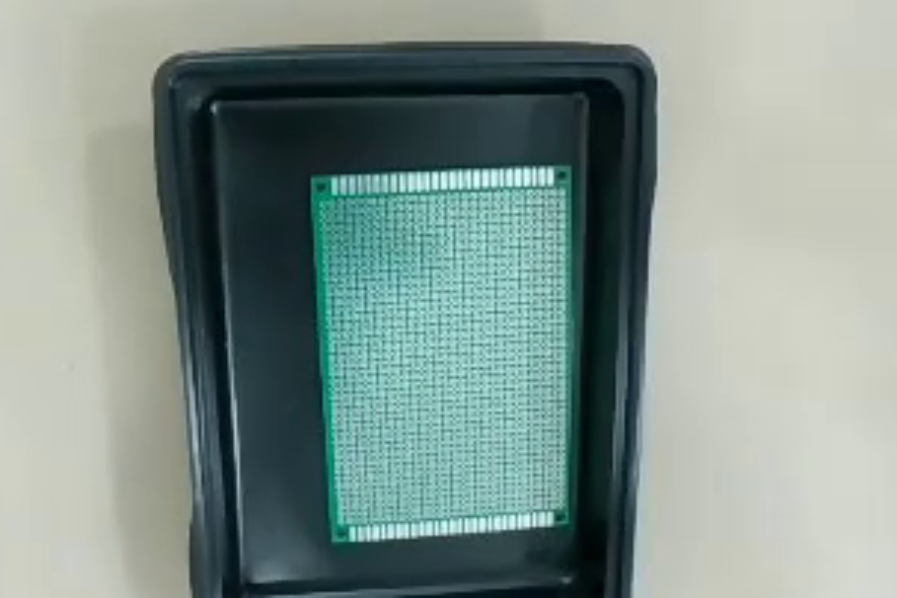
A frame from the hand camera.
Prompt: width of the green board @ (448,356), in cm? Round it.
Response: Somewhere near 8 cm.

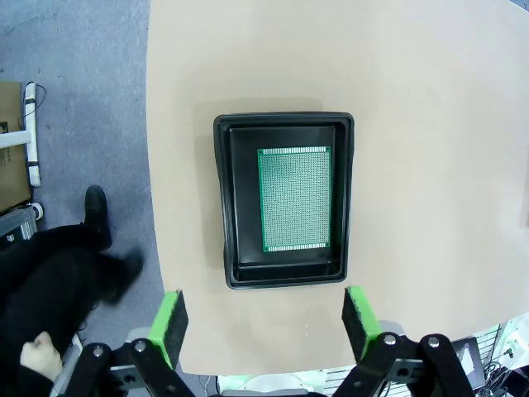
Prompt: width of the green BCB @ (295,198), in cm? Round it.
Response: Somewhere near 8 cm.

